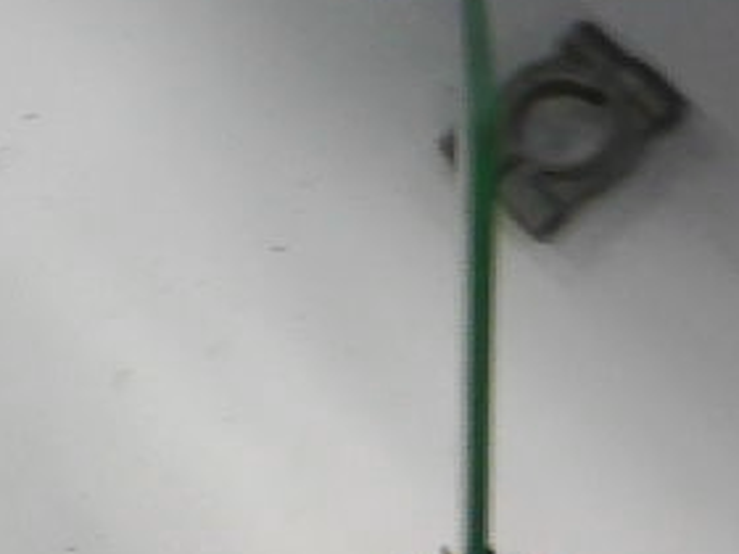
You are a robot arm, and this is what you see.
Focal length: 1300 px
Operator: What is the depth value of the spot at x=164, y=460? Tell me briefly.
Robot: Maybe 35.7 cm.
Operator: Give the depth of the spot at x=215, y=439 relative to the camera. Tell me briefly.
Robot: Roughly 35.5 cm from the viewpoint.
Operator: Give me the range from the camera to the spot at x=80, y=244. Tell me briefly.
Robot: The spot at x=80, y=244 sits about 38.1 cm away.
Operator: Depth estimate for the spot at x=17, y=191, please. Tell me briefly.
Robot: Around 39.1 cm.
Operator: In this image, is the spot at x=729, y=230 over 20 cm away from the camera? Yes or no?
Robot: yes
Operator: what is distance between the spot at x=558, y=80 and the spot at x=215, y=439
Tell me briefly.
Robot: It comes to 13.3 cm.
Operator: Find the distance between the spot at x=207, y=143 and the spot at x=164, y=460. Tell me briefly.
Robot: Approximately 9.1 cm.
